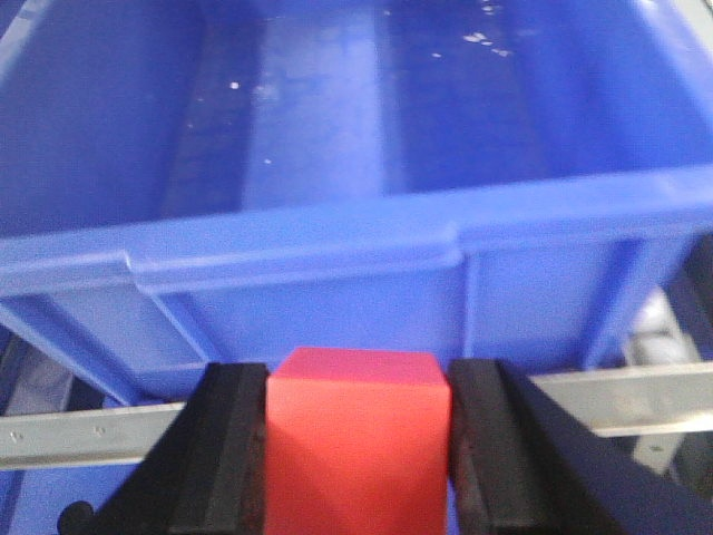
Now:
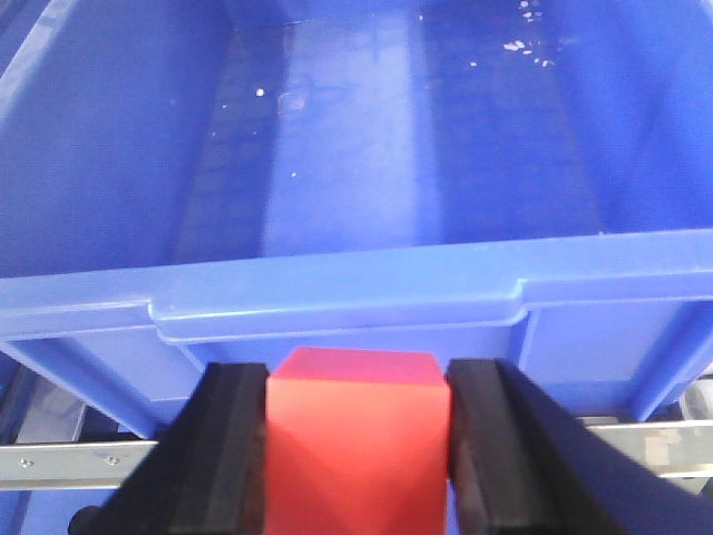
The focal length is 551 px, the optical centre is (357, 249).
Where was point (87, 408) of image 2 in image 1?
[74, 378]
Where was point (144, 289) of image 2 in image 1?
[121, 243]
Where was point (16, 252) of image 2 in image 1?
[2, 226]
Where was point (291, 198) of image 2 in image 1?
[265, 184]
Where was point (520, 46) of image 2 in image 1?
[480, 37]
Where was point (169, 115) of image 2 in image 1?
[146, 106]
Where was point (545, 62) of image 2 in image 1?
[504, 52]
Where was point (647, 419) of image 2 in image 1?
[593, 368]
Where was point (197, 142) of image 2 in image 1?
[174, 133]
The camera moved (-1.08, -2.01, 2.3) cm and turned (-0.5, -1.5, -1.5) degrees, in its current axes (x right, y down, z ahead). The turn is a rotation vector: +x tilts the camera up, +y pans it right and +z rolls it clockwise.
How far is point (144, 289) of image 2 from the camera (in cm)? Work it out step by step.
Match in image 1: (121, 243)
Lens distortion: small
With the camera's turn undone = (121, 243) rotated by (0.5, 1.5, 1.5) degrees = (138, 232)
Parallax in y = 232 - 289 = -57 px
Pixels from centre = 232 - 249 = -17 px
Depth = (focal length * move down - pixels from centre * move ahead) / parallax = (551 * (-2.01) - (-17) * 2.3) / (-57) = (-1107.51 - (-39.1)) / (-57) = -1068.41 / (-57) = 18.7 cm
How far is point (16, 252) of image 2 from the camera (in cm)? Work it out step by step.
Match in image 1: (2, 226)
Lens distortion: small
With the camera's turn undone = (2, 226) rotated by (0.5, 1.5, 1.5) degrees = (23, 213)
Parallax in y = 213 - 252 = -39 px
Pixels from centre = 213 - 249 = -36 px
Depth = (focal length * move down - pixels from centre * move ahead) / parallax = (551 * (-2.01) - (-36) * 2.3) / (-39) = (-1107.51 - (-82.8)) / (-39) = -1024.71 / (-39) = 26.3 cm
